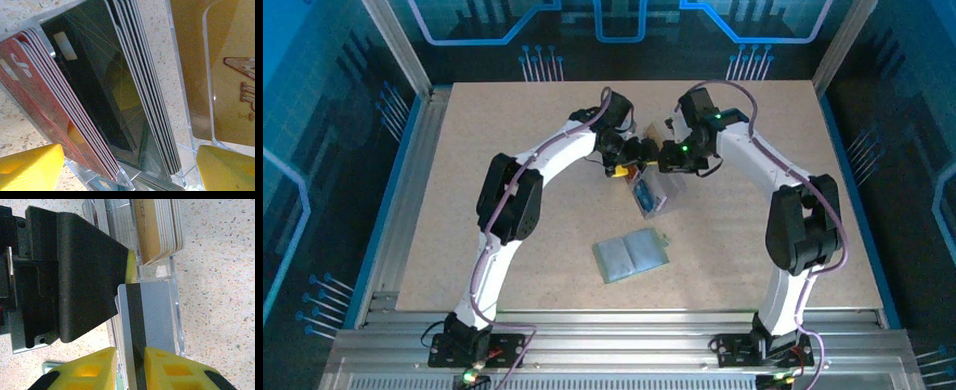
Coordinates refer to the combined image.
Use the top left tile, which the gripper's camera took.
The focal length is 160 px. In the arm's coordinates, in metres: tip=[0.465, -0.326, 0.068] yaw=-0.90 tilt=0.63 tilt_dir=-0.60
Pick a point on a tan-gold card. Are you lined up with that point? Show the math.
Tan-gold card: at (233, 60)
Going straight down, the gripper lands at: (95, 120)
Offset right in the picture ≈ 0.026 m
Offset up in the picture ≈ 0.055 m
Picture right, in the arm's axes = (cos(yaw), sin(yaw)) = (cos(-0.90), sin(-0.90)) = (0.622, -0.783)
Picture up, in the arm's axes = (-sin(yaw), cos(yaw)) = (0.783, 0.622)
Move = offset right × picture right + offset up × picture up = 0.026 × (0.622, -0.783) + 0.055 × (0.783, 0.622) = (0.059, 0.014) m
New position = tip + move = (0.465, -0.326) + (0.059, 0.014) = (0.524, -0.312) m
Length of the move = √(0.059² + 0.014²) = 0.061 m
Lined up (within 0.02 m)? 0.061 ≥ 0.02, so no
